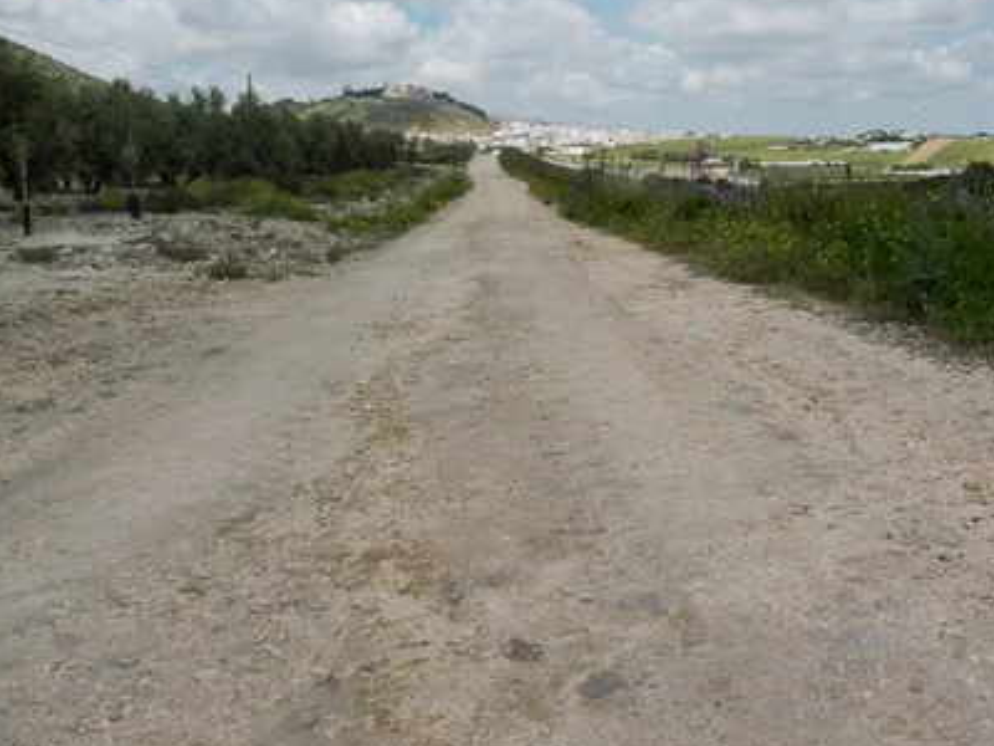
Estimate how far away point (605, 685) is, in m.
3.514
